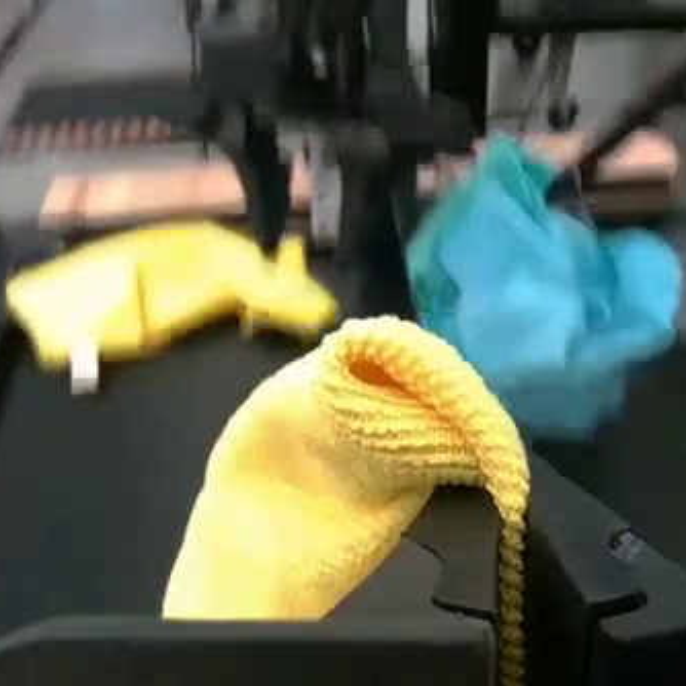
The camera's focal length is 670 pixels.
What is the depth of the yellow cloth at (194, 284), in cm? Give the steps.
Actual span ~ 26.5 cm
Opposite edges: (12, 308), (305, 271)
Span in the image = sqrt((305 - 12)**2 + (308 - 271)**2) = 295 px
Depth = focal length * actual span / span in the image = 670 * 26.5 / 295 = 60.2 cm
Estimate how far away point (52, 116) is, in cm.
247.1
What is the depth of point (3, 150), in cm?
234.1
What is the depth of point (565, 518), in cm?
7.9
